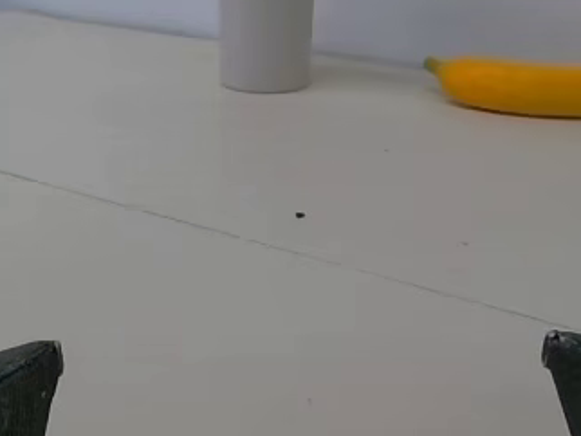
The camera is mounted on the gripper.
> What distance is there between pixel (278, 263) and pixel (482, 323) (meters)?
0.094m.
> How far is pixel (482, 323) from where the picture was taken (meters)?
0.289m.
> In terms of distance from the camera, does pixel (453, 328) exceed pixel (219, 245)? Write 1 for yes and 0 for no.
0
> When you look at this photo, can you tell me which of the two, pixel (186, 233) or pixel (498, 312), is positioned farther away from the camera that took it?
Pixel (186, 233).
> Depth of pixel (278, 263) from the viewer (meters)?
0.328m.
